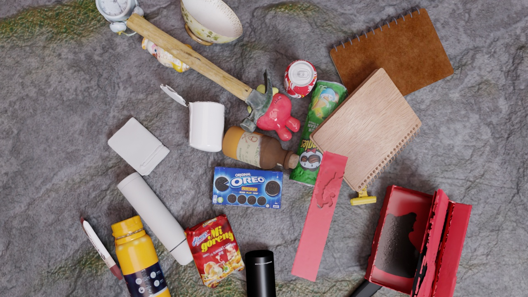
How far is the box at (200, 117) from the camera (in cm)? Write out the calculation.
Edges: (160, 87), (224, 109)
Actual size parallel to the image plane ≈ 14.3 cm
Apparent size = √((224 − 160)² + (109 − 87)²) = 68 px
Focal length ≈ 380 px
Depth = focal length × actual size / apparent size = 380 × 14.3 / 68 = 79.9 cm
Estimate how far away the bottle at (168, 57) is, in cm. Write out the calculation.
Edges: (141, 41), (185, 71)
Actual size parallel to the image plane ≈ 11.4 cm
Apparent size = √((185 − 141)² + (71 − 41)²) = 53 px
Depth = focal length × actual size / apparent size = 380 × 11.4 / 53 = 81.7 cm
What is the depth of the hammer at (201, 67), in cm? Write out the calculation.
Edges: (131, 14), (256, 125)
Actual size parallel to the image plane ≈ 34.0 cm
Apparent size = √((256 − 131)² + (125 − 14)²) = 167 px
Depth = focal length × actual size / apparent size = 380 × 34.0 / 167 = 77.4 cm
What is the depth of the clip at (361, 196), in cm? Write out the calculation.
Edges: (350, 200), (376, 197)
Actual size parallel to the image plane ≈ 5.7 cm
Apparent size = √((376 − 350)² + (200 − 197)²) = 26 px
Depth = focal length × actual size / apparent size = 380 × 5.7 / 26 = 83.3 cm
